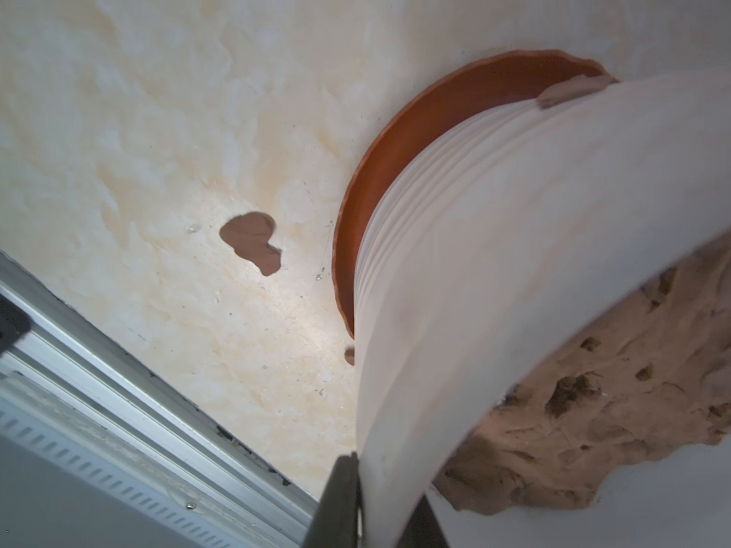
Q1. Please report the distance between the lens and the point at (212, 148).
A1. 0.183 metres

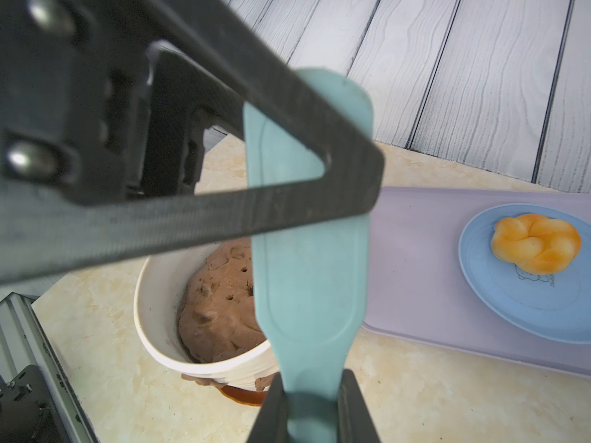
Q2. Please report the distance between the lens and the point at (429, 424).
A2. 0.266 metres

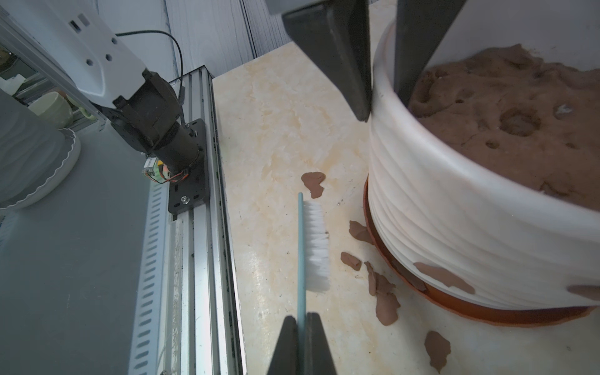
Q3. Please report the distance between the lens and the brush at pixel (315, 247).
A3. 0.111 metres

